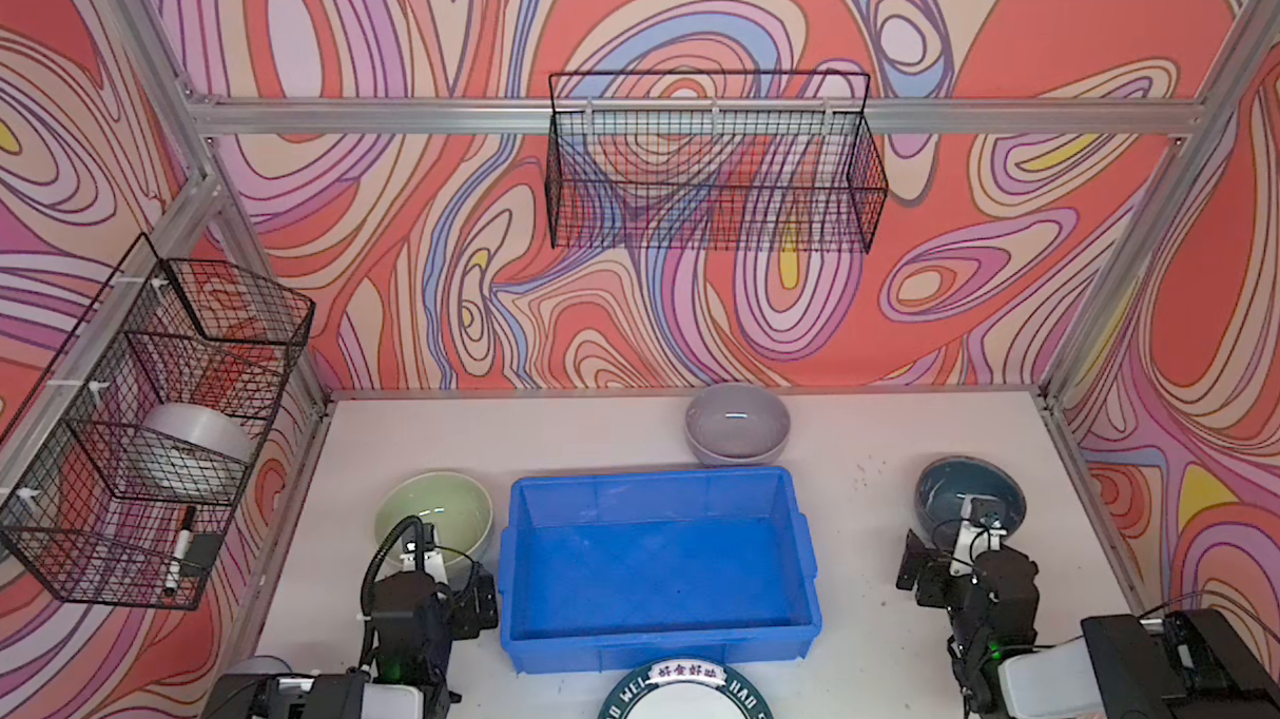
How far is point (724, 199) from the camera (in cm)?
105.0
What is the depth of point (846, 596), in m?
1.009
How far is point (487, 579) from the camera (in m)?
0.879
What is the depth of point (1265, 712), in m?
0.491
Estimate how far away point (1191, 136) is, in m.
0.940
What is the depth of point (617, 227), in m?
1.068
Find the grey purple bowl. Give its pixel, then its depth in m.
(740, 423), 1.158 m
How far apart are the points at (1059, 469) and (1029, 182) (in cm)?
41.9
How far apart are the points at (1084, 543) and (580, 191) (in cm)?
84.5
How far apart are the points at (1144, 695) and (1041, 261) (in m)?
0.801
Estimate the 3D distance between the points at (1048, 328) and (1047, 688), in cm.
74.4
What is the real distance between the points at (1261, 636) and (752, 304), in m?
0.751
